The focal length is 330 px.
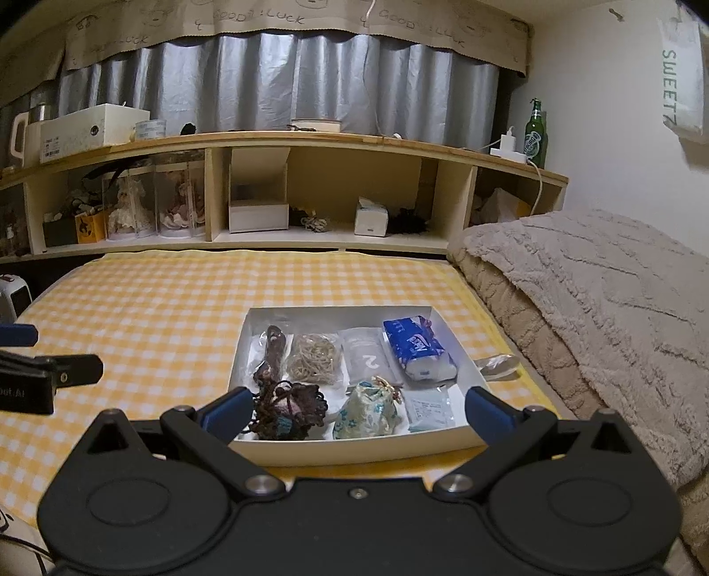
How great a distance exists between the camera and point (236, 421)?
110 mm

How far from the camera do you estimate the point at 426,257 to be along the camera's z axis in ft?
3.039

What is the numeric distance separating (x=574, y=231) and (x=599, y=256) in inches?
3.77

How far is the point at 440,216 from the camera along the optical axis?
3.351ft

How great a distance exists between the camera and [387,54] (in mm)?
883

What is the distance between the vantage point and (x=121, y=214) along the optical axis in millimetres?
753

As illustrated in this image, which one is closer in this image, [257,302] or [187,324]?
[187,324]

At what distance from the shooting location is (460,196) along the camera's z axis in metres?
0.888

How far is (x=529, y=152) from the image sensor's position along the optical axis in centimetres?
92.1

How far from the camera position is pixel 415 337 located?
46.3 cm

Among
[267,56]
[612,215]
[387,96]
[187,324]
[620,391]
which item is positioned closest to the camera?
[620,391]

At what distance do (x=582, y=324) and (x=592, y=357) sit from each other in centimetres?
6.1

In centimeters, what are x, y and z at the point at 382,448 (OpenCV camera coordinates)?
(2.1, 14.8, 32.1)

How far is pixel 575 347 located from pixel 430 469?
12.22 inches

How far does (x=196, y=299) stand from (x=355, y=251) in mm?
439

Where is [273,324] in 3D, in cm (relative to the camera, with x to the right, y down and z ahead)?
(-14.7, 2.9, 52.9)

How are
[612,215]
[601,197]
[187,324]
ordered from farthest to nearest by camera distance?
1. [601,197]
2. [612,215]
3. [187,324]

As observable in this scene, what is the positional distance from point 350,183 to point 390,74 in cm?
42.8

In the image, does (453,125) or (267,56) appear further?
(453,125)

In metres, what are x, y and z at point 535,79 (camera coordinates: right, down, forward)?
(0.647, -0.846, 0.884)

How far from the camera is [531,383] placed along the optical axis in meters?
0.482

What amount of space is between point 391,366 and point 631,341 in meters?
0.364

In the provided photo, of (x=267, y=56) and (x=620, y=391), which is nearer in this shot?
(x=620, y=391)
